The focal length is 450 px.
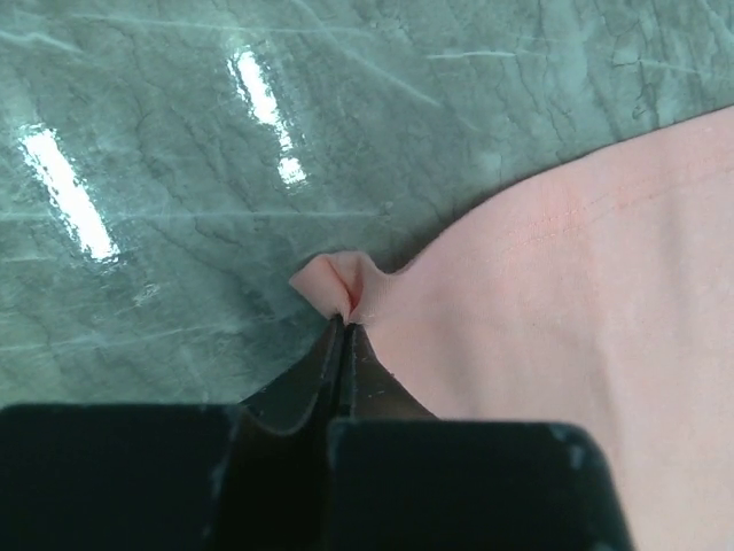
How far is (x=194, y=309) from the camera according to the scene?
138 mm

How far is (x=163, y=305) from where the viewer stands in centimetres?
13.5

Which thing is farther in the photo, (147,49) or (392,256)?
(392,256)

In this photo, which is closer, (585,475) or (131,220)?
(585,475)

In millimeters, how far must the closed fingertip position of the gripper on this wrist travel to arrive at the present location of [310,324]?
13

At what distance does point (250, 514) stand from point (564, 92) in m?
0.165

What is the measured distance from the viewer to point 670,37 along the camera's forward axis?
6.40 inches

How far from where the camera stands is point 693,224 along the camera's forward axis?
0.185 meters

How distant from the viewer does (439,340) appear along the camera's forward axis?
163 mm

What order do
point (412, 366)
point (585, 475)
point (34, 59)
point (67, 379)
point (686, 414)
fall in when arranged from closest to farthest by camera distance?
1. point (585, 475)
2. point (34, 59)
3. point (67, 379)
4. point (412, 366)
5. point (686, 414)

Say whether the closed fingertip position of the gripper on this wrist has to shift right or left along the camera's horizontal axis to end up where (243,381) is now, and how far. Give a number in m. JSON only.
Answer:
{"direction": "left", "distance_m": 0.034}

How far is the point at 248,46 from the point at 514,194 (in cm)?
9.9

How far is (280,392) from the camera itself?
86 millimetres

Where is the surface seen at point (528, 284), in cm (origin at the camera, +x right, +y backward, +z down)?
(6.1, -16.8, 0.2)

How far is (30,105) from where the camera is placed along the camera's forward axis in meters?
0.114

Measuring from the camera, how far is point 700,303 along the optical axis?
0.197 meters

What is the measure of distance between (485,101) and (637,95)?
64mm

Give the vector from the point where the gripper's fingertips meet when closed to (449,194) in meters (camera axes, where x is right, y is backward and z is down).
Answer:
(0.034, -0.003, -0.046)

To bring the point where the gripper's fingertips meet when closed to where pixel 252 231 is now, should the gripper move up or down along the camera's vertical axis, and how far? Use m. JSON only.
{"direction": "up", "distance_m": 0.032}

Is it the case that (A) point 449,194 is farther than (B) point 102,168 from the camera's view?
Yes

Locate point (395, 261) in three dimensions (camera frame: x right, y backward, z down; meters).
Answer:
(0.010, -0.153, -0.006)

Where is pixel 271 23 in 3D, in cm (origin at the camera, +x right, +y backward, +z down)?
(-2.6, -12.5, -7.2)

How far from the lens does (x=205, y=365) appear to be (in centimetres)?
14.3

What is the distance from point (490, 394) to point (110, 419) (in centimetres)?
16.1

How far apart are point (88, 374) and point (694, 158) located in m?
0.232

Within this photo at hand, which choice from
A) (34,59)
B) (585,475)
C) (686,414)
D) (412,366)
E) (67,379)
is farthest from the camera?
(686,414)

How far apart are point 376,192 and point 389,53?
0.138ft
